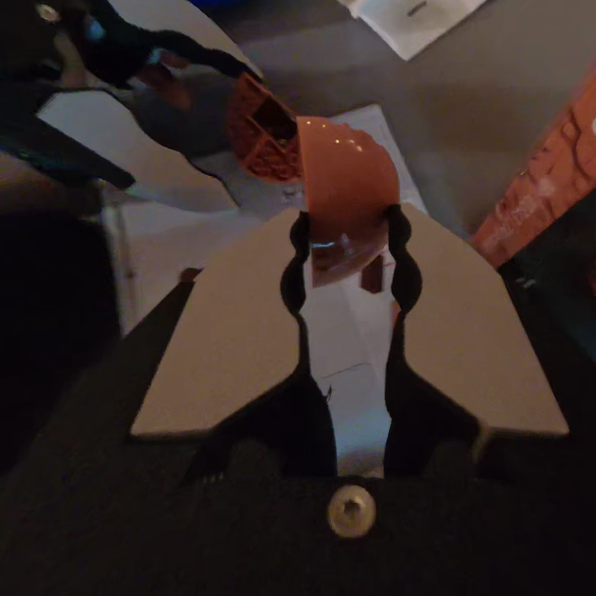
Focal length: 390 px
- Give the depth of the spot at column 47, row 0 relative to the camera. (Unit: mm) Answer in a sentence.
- The z-distance from the camera to the spot at column 47, row 0 is 155 mm.
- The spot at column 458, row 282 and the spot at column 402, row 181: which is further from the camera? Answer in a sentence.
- Between the spot at column 458, row 282 and the spot at column 402, row 181, the greater distance from the camera belongs to the spot at column 402, row 181.
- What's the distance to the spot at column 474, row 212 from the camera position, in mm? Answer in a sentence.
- The spot at column 474, row 212 appears at a camera distance of 211 mm.
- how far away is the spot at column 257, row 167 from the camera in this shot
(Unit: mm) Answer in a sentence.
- The spot at column 257, row 167 has a depth from the camera of 213 mm.
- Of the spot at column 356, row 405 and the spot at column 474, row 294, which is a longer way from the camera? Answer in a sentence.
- Between the spot at column 356, row 405 and the spot at column 474, row 294, the more distant from the lens is the spot at column 356, row 405.
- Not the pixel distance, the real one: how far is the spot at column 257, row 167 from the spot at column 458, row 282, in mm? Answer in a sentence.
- The distance of the spot at column 257, row 167 from the spot at column 458, row 282 is about 155 mm.
